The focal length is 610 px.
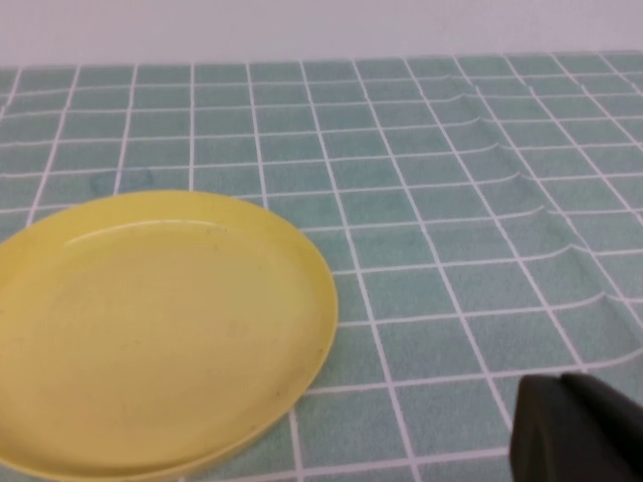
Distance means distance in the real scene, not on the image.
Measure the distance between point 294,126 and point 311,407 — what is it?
23.8 cm

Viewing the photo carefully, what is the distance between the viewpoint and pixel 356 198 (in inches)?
15.07

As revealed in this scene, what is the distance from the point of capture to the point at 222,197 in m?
0.353

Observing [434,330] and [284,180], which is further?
[284,180]

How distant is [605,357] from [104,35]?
0.422m

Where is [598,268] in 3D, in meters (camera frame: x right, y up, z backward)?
(0.161, -0.011, -0.347)

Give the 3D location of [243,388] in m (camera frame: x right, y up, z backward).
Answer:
(-0.032, -0.063, -0.274)

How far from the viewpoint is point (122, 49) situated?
0.493 meters

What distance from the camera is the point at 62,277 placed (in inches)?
12.61

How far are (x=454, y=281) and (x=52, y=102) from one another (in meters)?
0.321

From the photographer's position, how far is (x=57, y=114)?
1.442 ft

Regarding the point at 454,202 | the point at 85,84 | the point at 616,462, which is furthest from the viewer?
the point at 85,84

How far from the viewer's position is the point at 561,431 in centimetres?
8.9

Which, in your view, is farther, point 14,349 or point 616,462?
point 14,349

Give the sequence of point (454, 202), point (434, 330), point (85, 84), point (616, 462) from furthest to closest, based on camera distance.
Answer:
point (85, 84) → point (454, 202) → point (434, 330) → point (616, 462)

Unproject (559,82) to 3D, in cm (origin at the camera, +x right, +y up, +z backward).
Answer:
(20.6, 14.0, -51.5)

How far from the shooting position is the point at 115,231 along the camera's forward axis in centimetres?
34.7

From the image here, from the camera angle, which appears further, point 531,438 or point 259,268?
point 259,268

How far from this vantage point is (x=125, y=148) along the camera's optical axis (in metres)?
0.412

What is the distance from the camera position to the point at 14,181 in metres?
0.380

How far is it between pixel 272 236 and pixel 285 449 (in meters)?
0.129

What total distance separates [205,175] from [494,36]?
30.0cm

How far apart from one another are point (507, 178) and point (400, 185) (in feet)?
0.245
